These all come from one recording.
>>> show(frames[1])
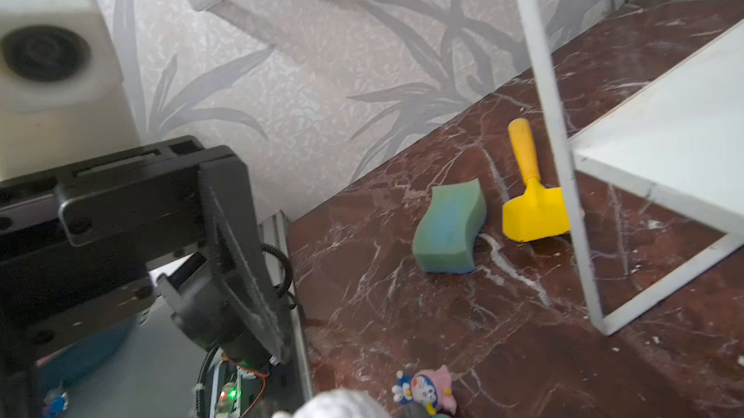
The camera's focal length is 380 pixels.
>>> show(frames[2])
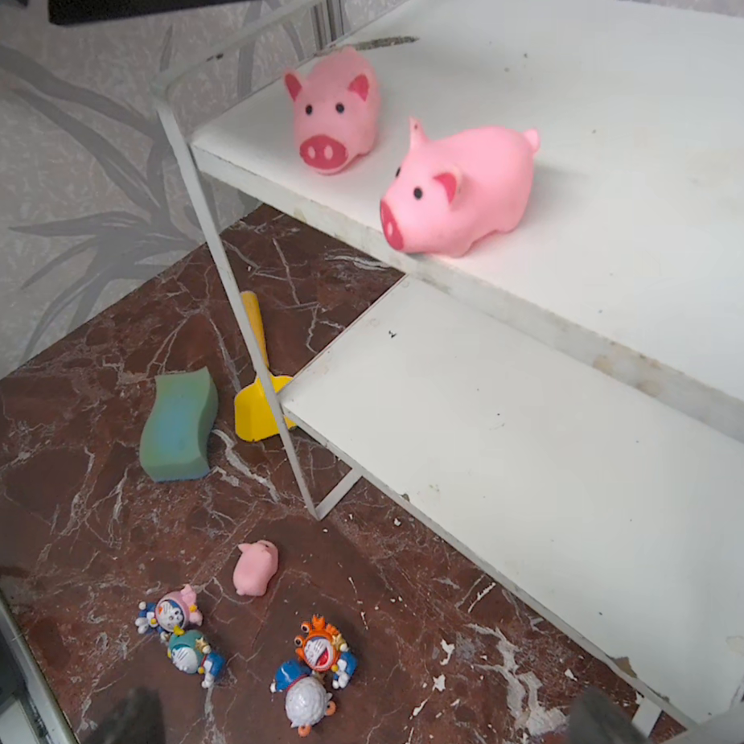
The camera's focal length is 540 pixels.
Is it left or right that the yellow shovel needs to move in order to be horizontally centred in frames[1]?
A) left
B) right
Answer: A)
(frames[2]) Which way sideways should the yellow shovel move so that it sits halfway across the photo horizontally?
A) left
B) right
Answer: B)
